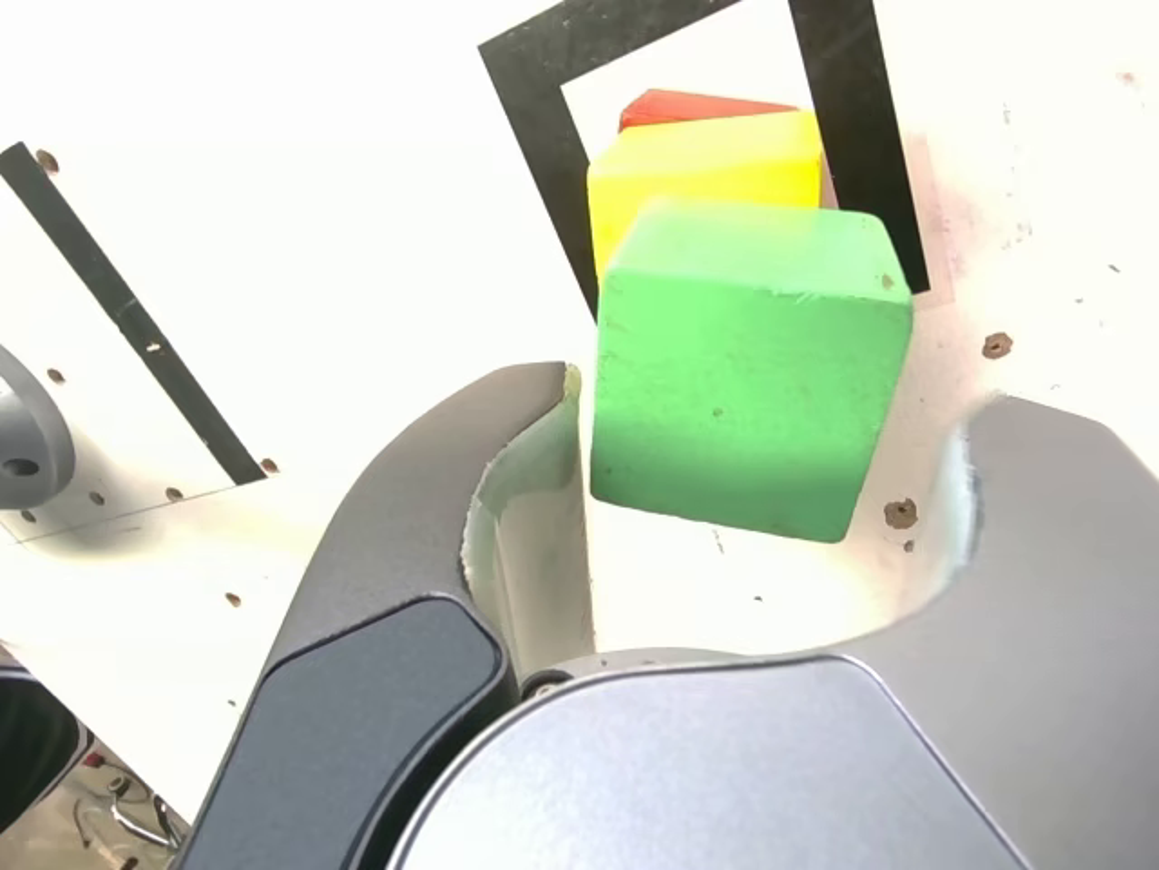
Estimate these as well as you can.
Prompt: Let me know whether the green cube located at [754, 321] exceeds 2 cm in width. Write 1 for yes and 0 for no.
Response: 1

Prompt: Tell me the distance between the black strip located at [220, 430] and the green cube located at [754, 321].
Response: 27.4 cm

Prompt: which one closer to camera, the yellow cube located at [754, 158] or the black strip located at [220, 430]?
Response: the yellow cube

